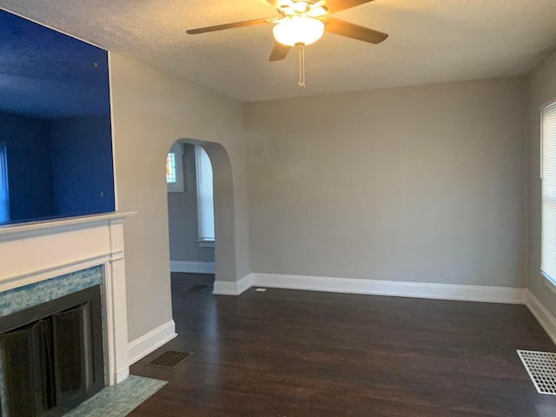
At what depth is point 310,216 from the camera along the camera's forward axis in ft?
17.1

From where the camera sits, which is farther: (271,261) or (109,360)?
(271,261)

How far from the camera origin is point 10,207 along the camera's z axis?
7.86ft

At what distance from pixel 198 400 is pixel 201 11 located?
2537 mm

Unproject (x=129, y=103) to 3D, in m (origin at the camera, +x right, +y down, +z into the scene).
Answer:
(-1.22, -0.85, 3.23)

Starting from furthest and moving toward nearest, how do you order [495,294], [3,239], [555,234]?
[495,294]
[555,234]
[3,239]

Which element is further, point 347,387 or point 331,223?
point 331,223

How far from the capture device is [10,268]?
7.29 ft

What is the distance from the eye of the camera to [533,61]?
3730 millimetres

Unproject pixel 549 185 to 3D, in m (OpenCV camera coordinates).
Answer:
(2.51, -0.21, 3.65)

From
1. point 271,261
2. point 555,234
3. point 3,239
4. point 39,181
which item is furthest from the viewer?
point 271,261

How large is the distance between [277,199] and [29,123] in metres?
3.30

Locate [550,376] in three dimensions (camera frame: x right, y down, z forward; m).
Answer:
(1.99, 1.23, 2.89)

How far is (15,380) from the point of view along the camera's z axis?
7.39 ft

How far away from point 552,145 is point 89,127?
12.8 ft

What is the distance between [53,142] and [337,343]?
2797 mm

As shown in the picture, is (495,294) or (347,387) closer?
(347,387)

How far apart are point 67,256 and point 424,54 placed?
3219mm

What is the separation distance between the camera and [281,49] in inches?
95.7

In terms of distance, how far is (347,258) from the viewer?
5.10 m

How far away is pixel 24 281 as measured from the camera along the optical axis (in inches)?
90.8

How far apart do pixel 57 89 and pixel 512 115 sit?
4.42 meters

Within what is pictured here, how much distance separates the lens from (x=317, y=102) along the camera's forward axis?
5.07 meters
